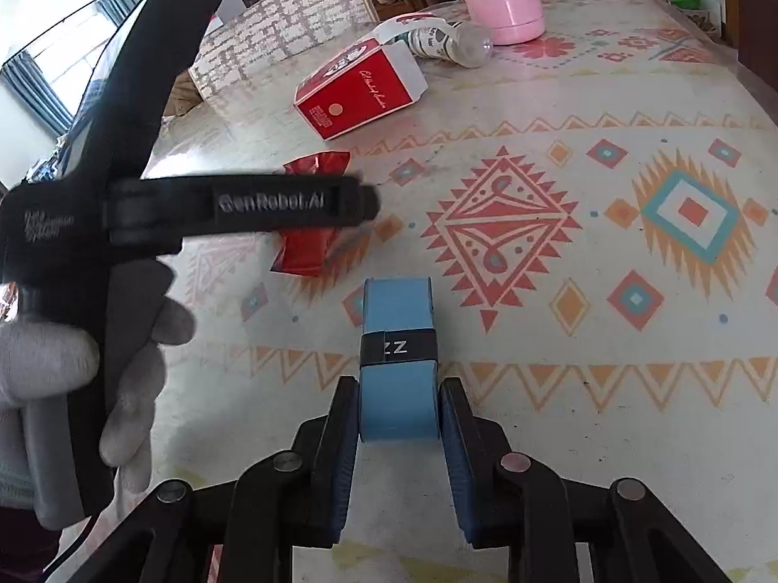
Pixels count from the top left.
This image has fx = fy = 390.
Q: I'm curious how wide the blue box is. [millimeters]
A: 24 mm
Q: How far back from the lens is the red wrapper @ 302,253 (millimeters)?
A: 184 mm
